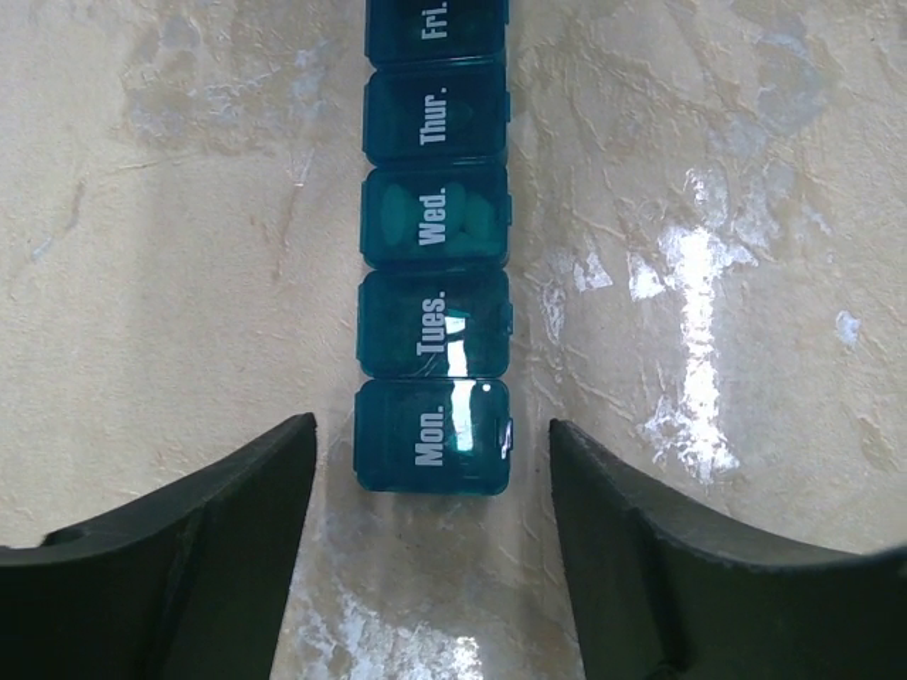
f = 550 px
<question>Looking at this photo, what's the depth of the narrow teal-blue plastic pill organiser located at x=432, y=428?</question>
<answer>6 inches</answer>
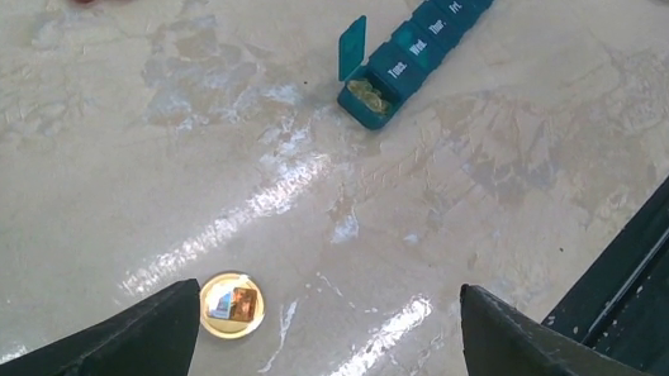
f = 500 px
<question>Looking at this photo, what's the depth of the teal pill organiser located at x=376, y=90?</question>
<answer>14 inches</answer>
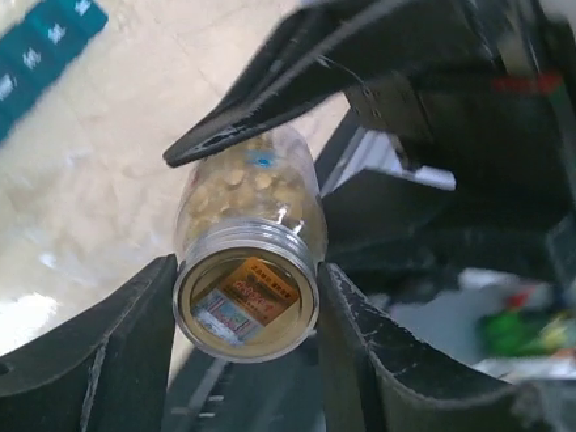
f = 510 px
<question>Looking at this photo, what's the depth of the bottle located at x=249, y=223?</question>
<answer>5 inches</answer>
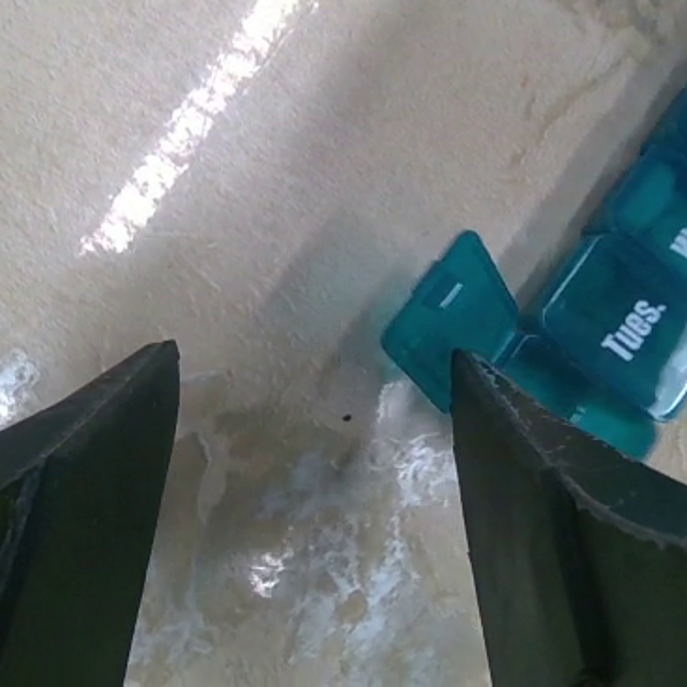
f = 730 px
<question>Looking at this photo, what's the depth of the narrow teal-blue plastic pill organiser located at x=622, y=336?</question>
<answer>7 inches</answer>
